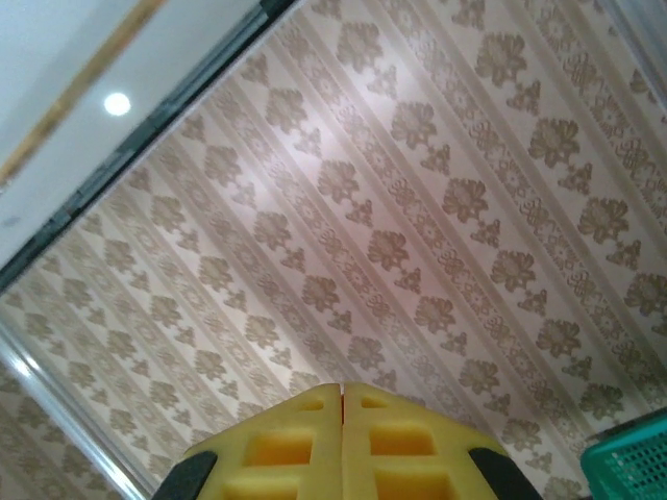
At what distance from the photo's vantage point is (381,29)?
56.1cm

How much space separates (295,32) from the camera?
0.59 m

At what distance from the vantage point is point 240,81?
2.042 feet

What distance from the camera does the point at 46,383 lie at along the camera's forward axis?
0.86 metres

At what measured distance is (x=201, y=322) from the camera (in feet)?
2.51

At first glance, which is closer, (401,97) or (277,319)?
(401,97)

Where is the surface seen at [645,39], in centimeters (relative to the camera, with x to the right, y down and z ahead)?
(37.6, -25.6, 49.0)

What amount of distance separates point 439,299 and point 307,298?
0.22 m

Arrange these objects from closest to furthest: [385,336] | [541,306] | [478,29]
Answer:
[478,29], [541,306], [385,336]

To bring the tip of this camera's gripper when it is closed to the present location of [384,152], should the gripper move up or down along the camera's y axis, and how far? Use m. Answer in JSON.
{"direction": "up", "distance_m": 0.181}

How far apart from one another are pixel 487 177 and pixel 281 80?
337mm

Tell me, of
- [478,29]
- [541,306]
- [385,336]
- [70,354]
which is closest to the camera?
[478,29]

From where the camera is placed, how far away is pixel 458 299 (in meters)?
0.65

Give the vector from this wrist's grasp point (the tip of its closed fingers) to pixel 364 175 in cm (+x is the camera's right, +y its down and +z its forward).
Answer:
(4.1, -15.0, 53.3)

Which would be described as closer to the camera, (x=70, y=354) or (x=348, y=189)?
(x=348, y=189)

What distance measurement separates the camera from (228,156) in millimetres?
661

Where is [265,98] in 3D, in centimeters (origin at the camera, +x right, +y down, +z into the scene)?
(-10.9, -23.2, 62.2)

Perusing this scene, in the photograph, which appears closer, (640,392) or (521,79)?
(521,79)

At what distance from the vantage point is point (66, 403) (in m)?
0.87

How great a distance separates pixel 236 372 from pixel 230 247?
0.25 m

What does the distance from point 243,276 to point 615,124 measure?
1.990 feet

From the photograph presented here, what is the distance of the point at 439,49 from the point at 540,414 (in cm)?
60.2

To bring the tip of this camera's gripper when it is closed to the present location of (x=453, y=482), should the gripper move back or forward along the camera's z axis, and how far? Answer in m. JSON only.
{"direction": "back", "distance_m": 0.036}

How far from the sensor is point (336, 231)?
0.66 m

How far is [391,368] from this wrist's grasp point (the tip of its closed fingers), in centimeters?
65.1

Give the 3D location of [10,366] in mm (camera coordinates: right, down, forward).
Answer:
(-685, 245, 846)

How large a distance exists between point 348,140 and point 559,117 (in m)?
0.29
